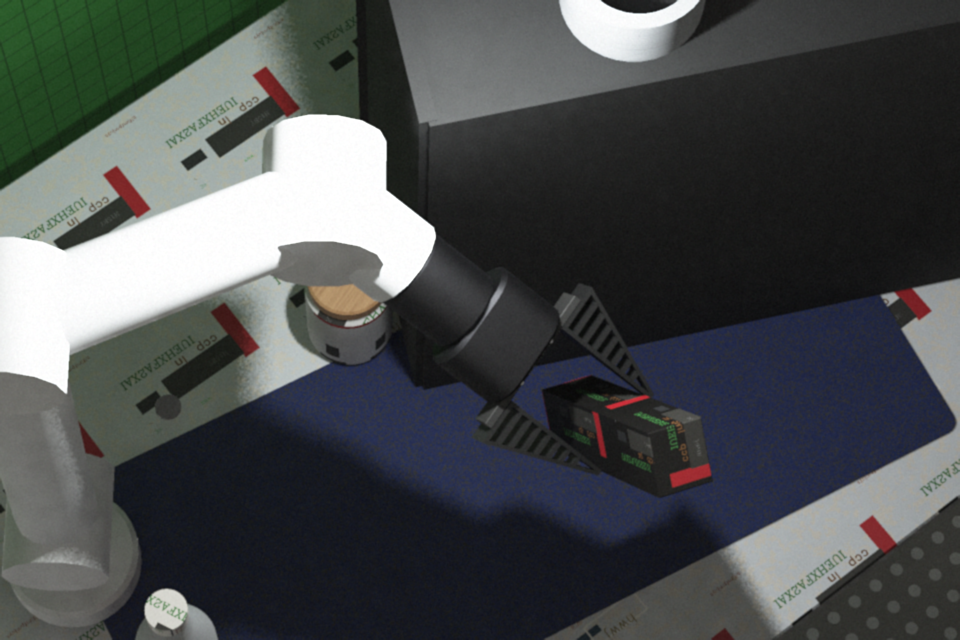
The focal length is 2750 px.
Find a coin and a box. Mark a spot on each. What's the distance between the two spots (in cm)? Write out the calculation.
Coin: at (168, 407), depth: about 223.5 cm
Box: at (630, 435), depth: about 181.7 cm
Offset across the image: about 35.2 cm
Depth offset = 223.5 - 181.7 = 41.8 cm
Total distance = sqrt(offset across the image^2 + depth offset^2) = sqrt(35.2^2 + 41.8^2) = 54.6 cm
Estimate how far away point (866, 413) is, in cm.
224.8
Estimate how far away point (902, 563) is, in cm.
294.9
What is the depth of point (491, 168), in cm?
185.7
